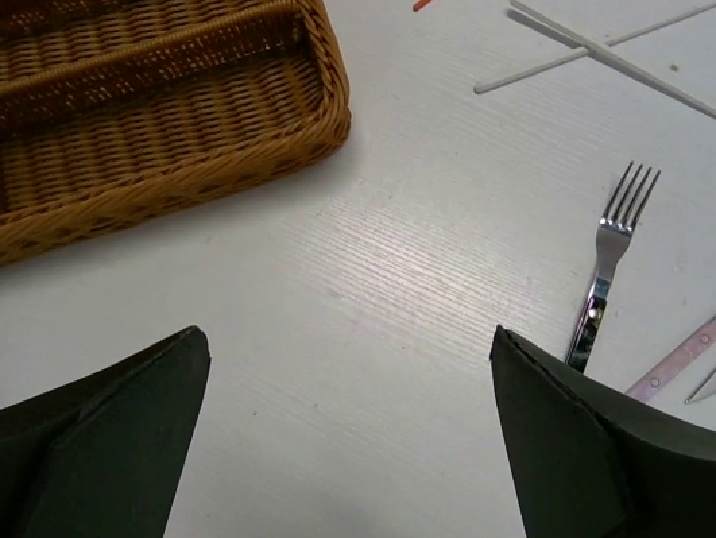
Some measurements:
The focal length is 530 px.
Report the depth value at the surface at (689, 184).
[a] 259.7 cm
[b] 71.6 cm
[c] 136.4 cm
[d] 37.6 cm
Answer: [d] 37.6 cm
Report the depth value at the surface at (484, 534).
[a] 33.5 cm
[b] 57.0 cm
[c] 19.6 cm
[d] 97.1 cm
Answer: [a] 33.5 cm
Report the depth value at the surface at (157, 45).
[a] 9.0 cm
[b] 36.2 cm
[c] 14.3 cm
[d] 22.8 cm
Answer: [b] 36.2 cm
Report the depth value at the surface at (558, 460).
[a] 9.6 cm
[b] 17.0 cm
[c] 5.4 cm
[d] 3.1 cm
Answer: [a] 9.6 cm
Report the depth value at the surface at (165, 198).
[a] 75.8 cm
[b] 37.6 cm
Answer: [b] 37.6 cm
Report the depth value at the surface at (219, 131).
[a] 22.5 cm
[b] 12.5 cm
[c] 40.4 cm
[d] 72.5 cm
Answer: [c] 40.4 cm
Depth reading at the surface at (638, 163)?
[a] 38.2 cm
[b] 21.8 cm
[c] 12.4 cm
Answer: [a] 38.2 cm
